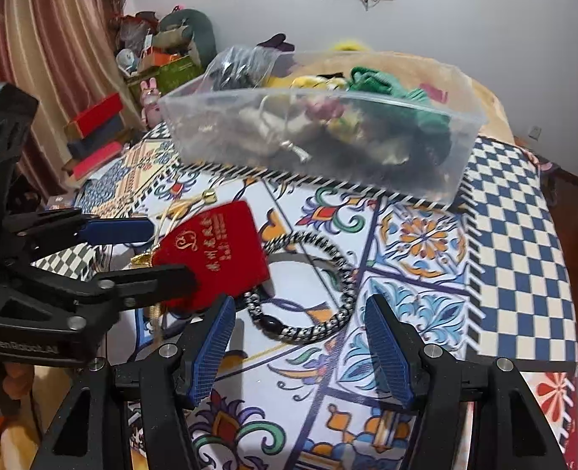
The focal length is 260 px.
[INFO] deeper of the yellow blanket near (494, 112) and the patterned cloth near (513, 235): yellow blanket
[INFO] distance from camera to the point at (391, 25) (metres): 1.006
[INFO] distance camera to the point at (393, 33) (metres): 1.039
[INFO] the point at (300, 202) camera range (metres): 0.186
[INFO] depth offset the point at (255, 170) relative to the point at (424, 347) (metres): 0.151
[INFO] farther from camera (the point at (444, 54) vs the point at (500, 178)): point at (444, 54)
